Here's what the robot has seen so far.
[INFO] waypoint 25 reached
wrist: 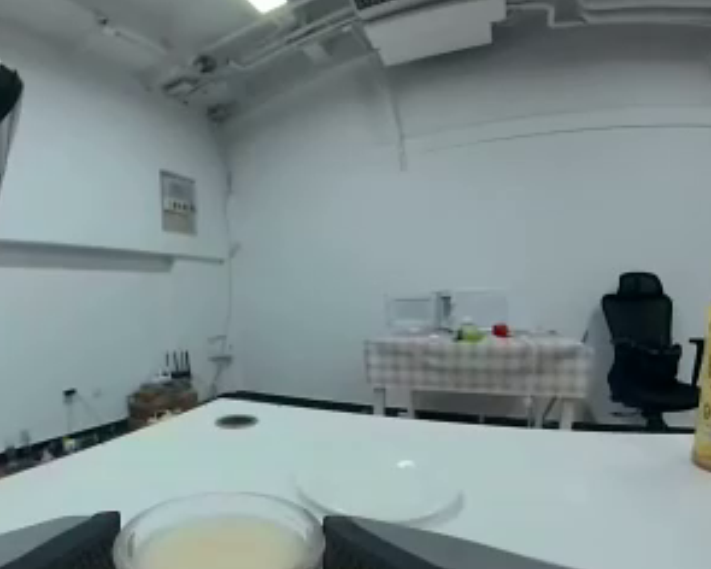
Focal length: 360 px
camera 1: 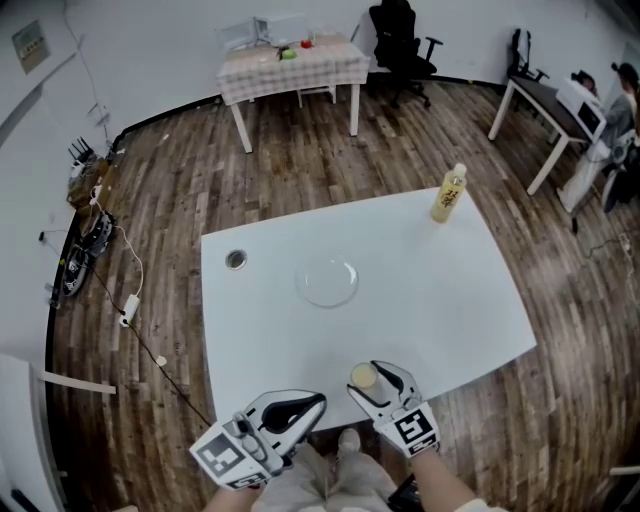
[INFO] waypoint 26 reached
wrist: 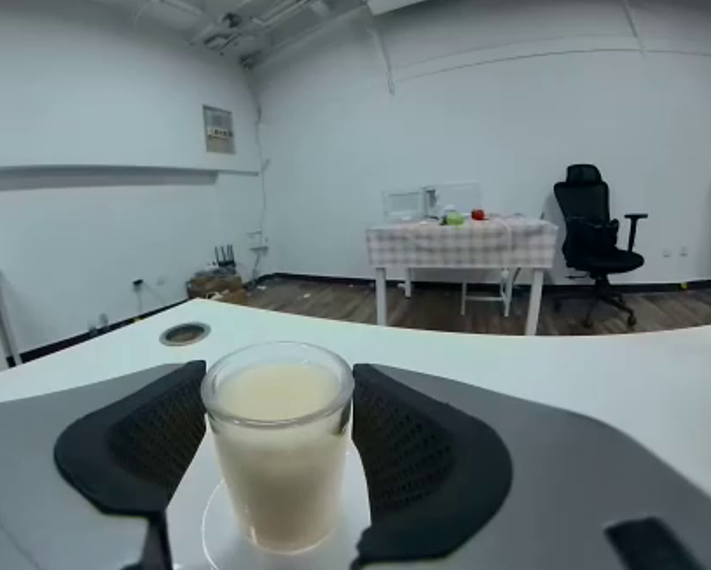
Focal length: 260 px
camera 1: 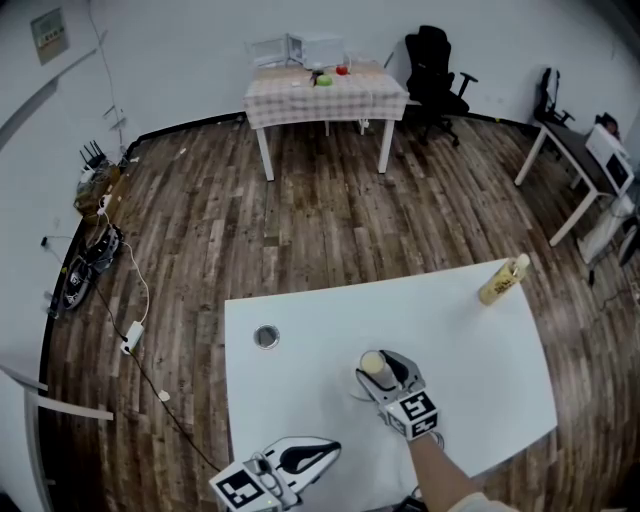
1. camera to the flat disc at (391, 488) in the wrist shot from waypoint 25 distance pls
0.35 meters
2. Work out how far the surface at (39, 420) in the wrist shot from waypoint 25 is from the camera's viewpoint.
1.68 meters
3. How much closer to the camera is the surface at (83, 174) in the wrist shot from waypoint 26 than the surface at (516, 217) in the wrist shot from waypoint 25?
1.68 meters
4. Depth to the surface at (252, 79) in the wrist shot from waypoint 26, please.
2.67 meters
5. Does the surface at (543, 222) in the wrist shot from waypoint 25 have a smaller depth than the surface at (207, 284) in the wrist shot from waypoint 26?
no
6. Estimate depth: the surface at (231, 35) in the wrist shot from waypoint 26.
1.88 meters
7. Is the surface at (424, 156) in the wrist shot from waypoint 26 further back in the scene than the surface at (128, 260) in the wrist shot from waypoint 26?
yes
